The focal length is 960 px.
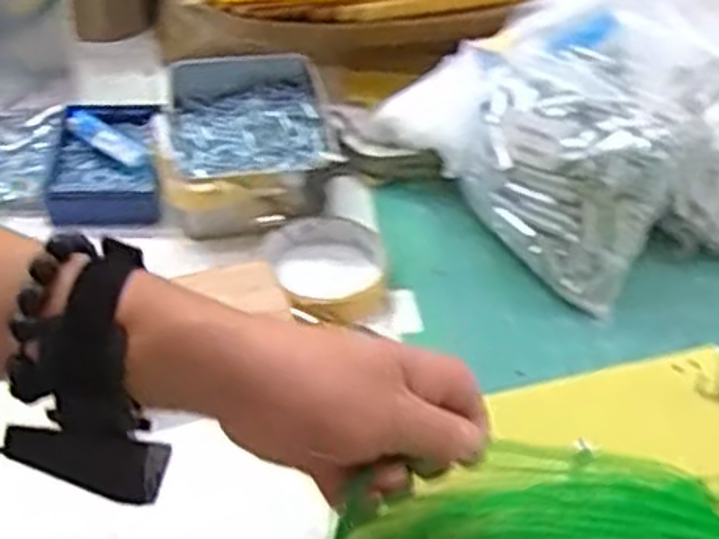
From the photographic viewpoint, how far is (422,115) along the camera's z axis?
69.1 centimetres

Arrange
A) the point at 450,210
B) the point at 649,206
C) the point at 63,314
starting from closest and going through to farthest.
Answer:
the point at 63,314 < the point at 649,206 < the point at 450,210

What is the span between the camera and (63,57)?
794mm

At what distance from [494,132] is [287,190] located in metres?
0.15

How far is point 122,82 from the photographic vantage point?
803 millimetres

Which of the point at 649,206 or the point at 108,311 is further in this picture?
the point at 649,206

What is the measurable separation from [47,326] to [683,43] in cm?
47.8

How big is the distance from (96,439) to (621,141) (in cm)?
35.6

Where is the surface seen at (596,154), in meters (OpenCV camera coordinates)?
(0.142, -0.069, 0.584)

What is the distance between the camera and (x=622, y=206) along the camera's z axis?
59.4 cm

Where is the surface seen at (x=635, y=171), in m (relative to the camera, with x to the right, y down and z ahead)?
(0.164, -0.058, 0.581)

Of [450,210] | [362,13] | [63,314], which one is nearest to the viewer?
[63,314]

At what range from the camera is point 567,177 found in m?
0.59

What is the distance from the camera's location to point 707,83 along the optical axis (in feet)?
2.25

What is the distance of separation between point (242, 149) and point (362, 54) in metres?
0.16

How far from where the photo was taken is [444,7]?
753 mm

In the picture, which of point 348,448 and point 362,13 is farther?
point 362,13

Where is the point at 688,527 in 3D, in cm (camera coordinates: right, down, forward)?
(15.3, 12.0, 45.6)

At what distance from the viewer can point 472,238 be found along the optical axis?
0.66m

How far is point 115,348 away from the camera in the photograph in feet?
1.30

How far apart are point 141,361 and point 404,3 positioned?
0.43m

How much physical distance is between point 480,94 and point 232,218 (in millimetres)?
193

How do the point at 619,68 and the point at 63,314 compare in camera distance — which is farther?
the point at 619,68
